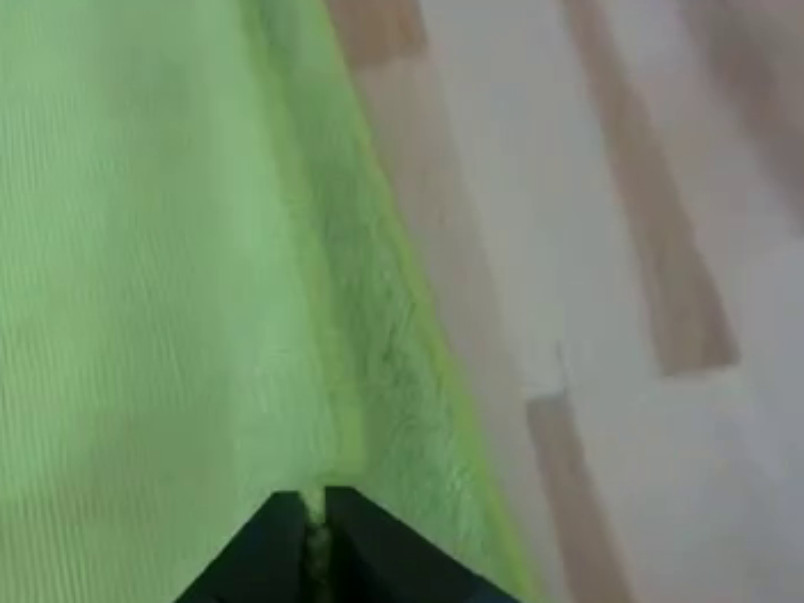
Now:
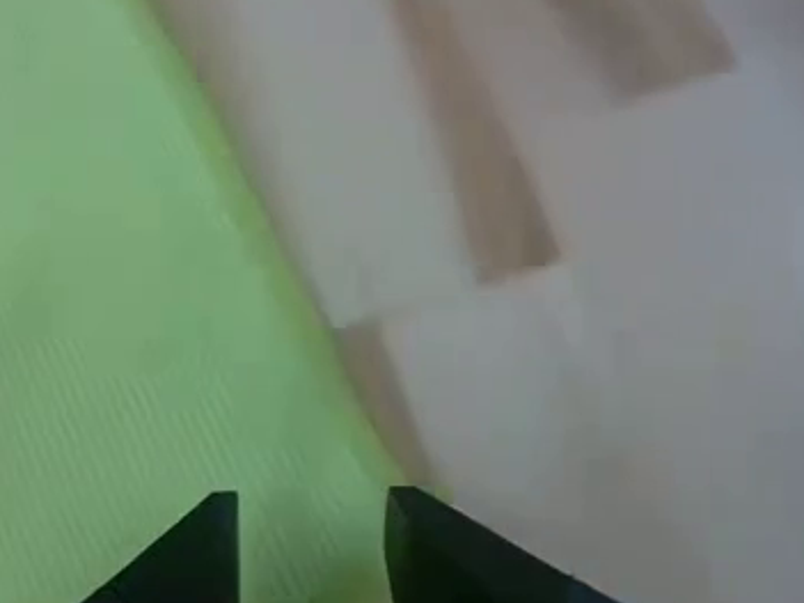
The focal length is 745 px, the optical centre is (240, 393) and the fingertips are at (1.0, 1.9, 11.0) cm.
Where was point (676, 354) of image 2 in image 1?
out of view
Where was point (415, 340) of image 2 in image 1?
[596, 417]
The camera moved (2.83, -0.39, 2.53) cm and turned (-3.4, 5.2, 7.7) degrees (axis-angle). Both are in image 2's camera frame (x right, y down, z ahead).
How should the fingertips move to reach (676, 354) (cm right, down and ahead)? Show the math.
Same point in image 1: out of view, so can't triangulate
Depth ≈ 12.5 cm
Right of the camera = (x − centre x) × depth / focal length = (676 − 240) × 12.5 / 745 = 7.3 cm
Down from the camera = (y − centre y) × depth / focal length = (354 − 393) × 12.5 / 745 = -0.7 cm
Offset = (right, down, depth) − fingertips = (7.3, -0.7, 12.5) − (1.0, 1.9, 11.0) = (6.3, -2.6, 1.5) cm
If I closed now, would that point be between the fingertips? no
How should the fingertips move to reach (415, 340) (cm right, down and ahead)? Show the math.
Same point in image 1: (596, 417)
Lens distortion: small
Without the rotation = (596, 417) rotated by (3.4, -5.2, -7.7) degrees = (514, 331)
Parallax in x = 514 − 415 = 99 px
Pixels from centre = 514 − 240 = 274 px
Depth = (focal length × move right − pixels from centre × move ahead) / parallax = (745 × 2.83 − 274 × 2.53) / 99 = (2108.35 − 693.22) / 99 = 1415.13 / 99 = 14.3 cm
Right of the camera = (x − centre x) × depth / focal length = (415 − 240) × 14.3 / 745 = 3.4 cm
Down from the camera = (y − centre y) × depth / focal length = (340 − 393) × 14.3 / 745 = -1.0 cm
Offset = (right, down, depth) − fingertips = (3.4, -1.0, 14.3) − (1.0, 1.9, 11.0) = (2.4, -2.9, 3.3) cm
If I closed now, would that point be between the fingertips? no
